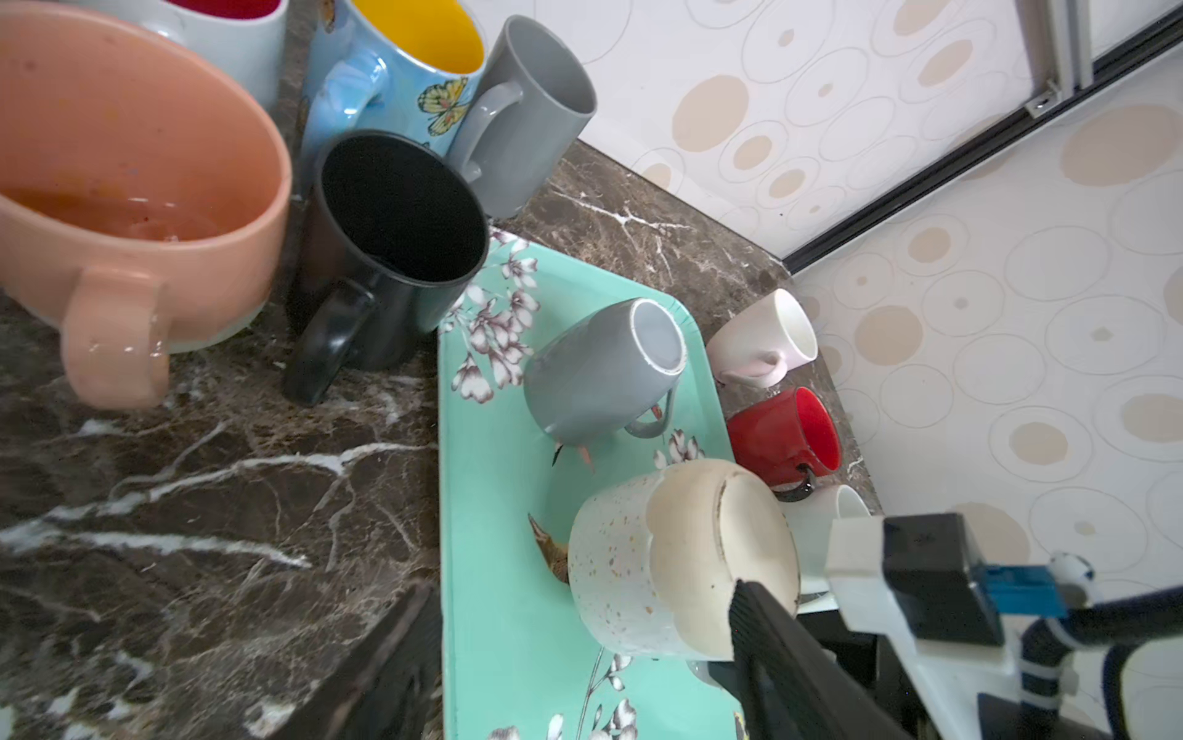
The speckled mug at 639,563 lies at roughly 197 mm from the camera.
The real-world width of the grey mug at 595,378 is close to 77 mm.
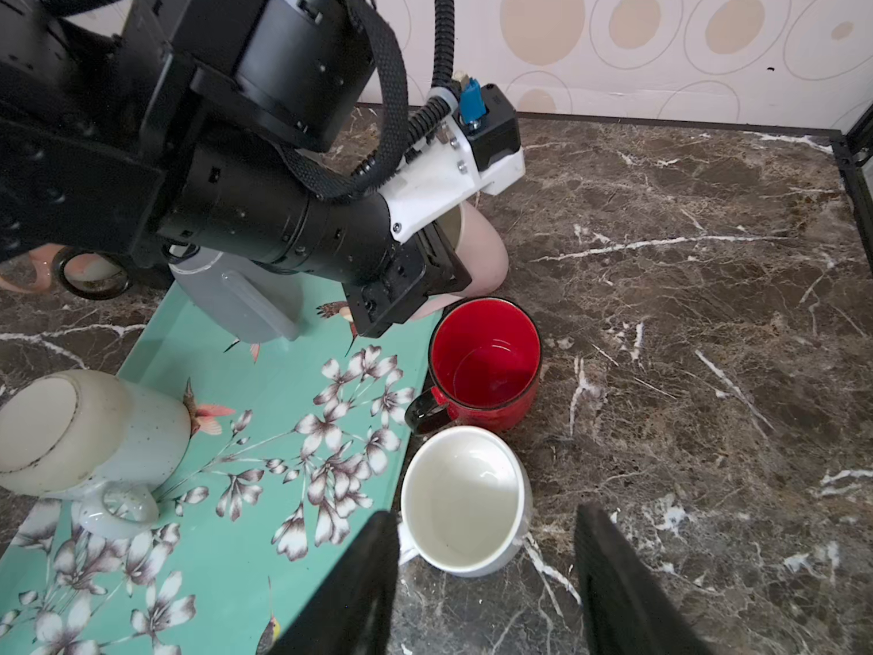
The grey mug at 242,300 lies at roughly 344 mm from the camera.
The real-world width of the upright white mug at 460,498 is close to 85 mm.
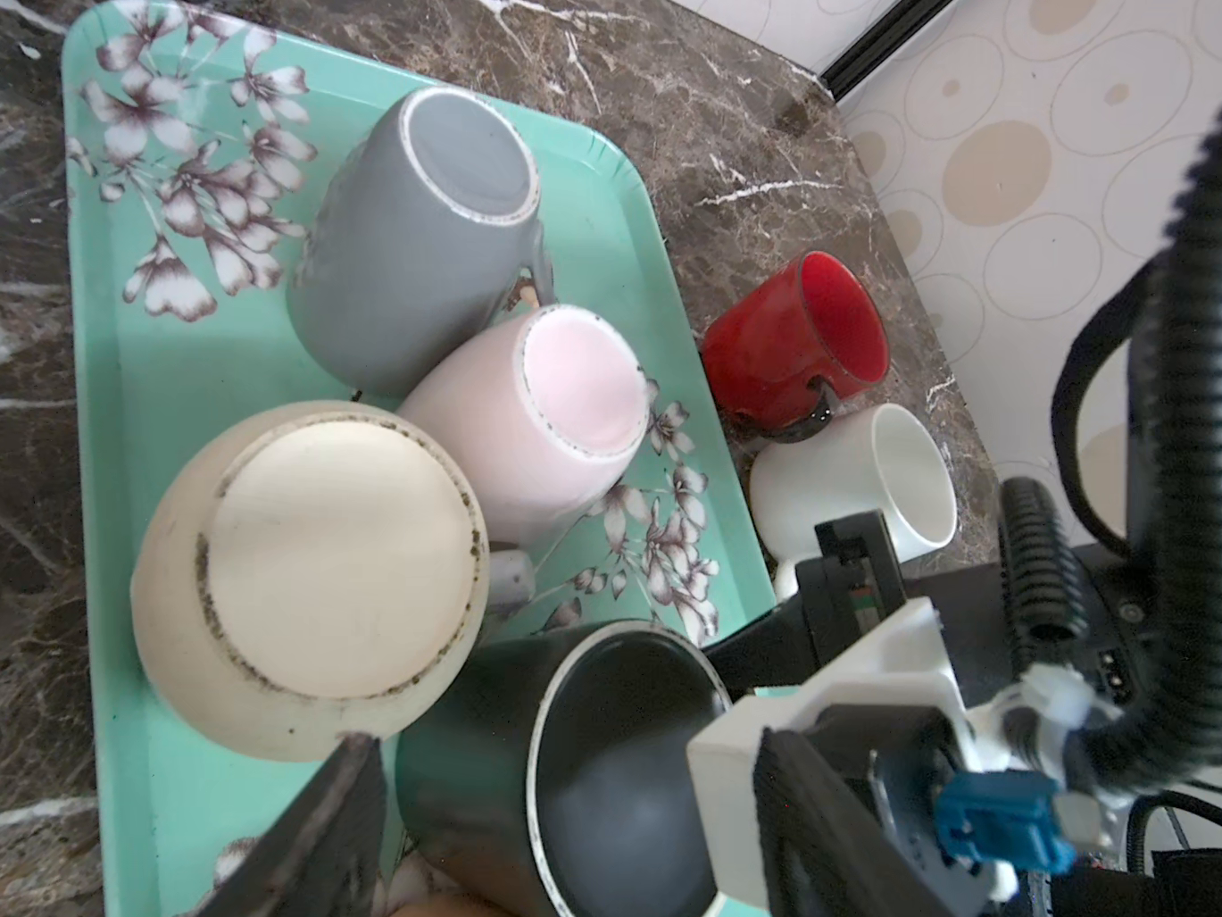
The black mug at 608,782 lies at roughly 162 mm from the camera.
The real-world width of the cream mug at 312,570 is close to 79 mm.
